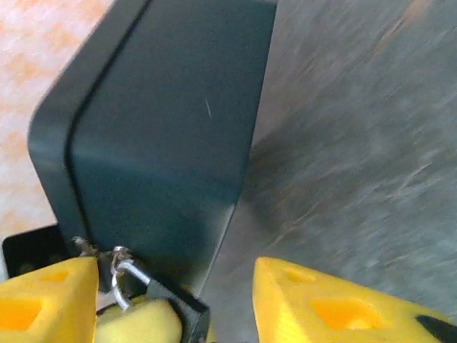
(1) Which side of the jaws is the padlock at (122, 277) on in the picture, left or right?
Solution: Left
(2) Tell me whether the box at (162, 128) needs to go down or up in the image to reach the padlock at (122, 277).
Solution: Down
